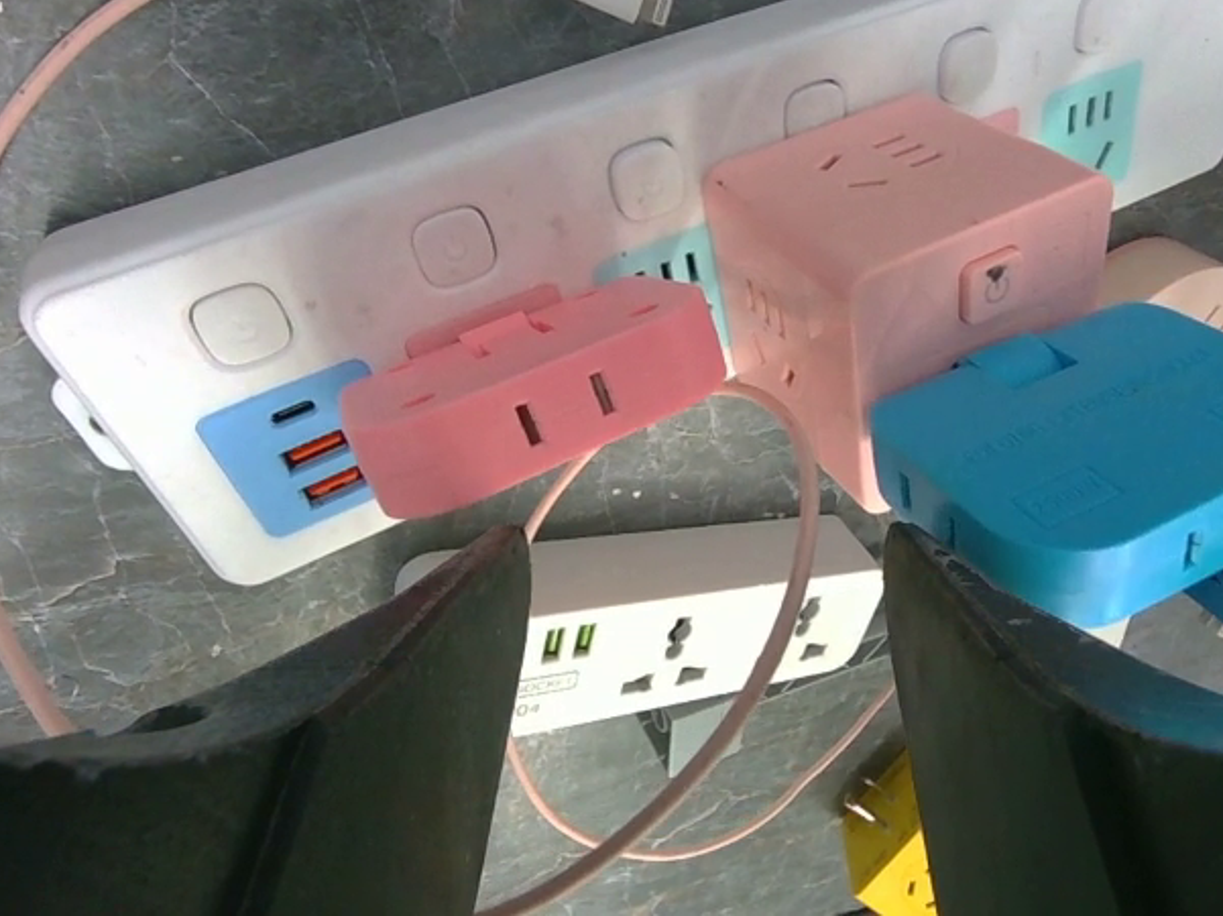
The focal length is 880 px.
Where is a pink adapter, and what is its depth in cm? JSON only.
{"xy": [906, 229], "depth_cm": 15.7}
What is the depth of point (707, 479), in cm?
28.2
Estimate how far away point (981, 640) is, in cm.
9.4
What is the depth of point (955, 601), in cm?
10.5
